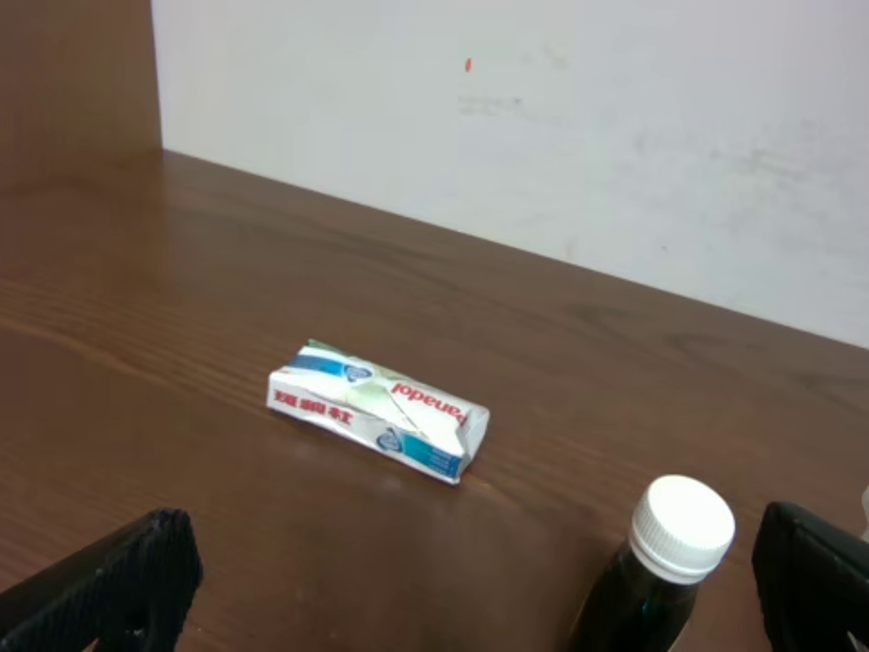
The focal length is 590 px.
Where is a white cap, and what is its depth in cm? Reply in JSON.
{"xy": [685, 522], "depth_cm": 18.3}
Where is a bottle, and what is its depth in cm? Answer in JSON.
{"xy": [641, 598], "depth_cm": 19.1}
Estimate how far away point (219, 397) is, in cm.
35.6
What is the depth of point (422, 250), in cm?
58.0
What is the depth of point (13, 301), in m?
0.401
